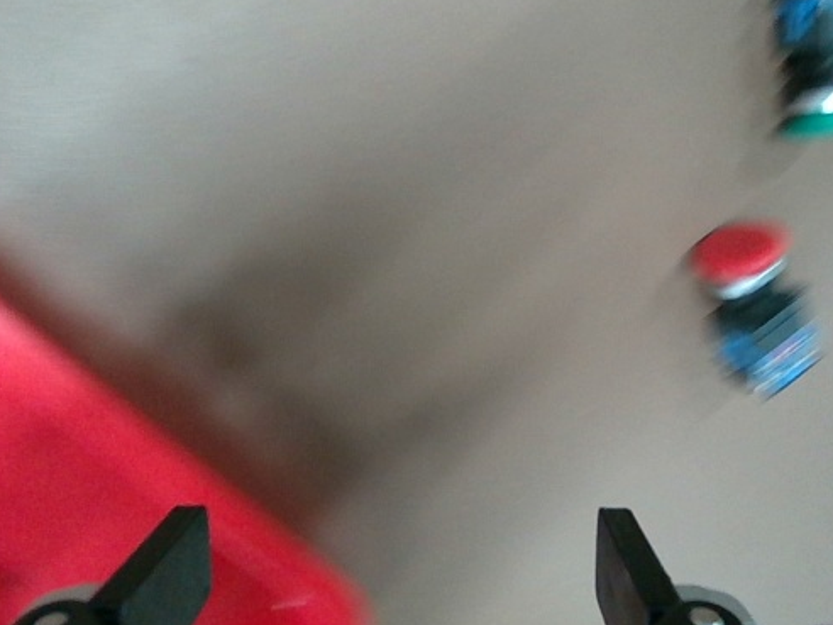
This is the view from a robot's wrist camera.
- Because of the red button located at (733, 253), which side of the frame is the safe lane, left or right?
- Left
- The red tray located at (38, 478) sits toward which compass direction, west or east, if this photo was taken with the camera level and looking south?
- East
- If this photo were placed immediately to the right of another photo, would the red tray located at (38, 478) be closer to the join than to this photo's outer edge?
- Yes
